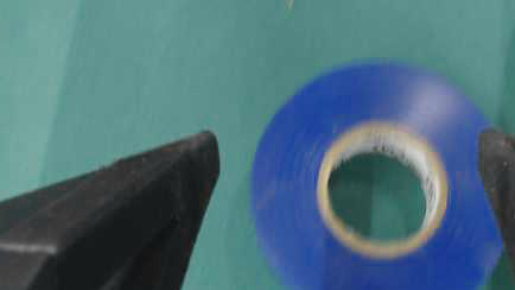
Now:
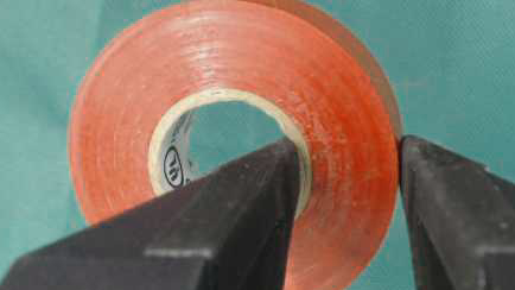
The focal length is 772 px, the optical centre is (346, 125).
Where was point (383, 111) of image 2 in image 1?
moved
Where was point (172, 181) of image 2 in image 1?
moved
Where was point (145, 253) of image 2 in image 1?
on the gripper
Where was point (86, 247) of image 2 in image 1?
on the gripper
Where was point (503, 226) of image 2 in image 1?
on the gripper
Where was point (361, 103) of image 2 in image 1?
moved
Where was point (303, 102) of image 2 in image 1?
moved
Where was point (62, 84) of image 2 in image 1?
out of view
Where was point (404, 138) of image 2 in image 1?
on the gripper
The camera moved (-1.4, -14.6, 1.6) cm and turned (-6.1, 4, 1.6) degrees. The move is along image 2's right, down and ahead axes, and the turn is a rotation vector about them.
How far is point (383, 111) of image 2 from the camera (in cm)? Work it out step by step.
Match in image 1: it moved, so can't triangulate
Depth by eye ≈ 13.8 cm
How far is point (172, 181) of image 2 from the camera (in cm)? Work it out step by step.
Match in image 1: it moved, so can't triangulate
Depth by eye ≈ 14.8 cm
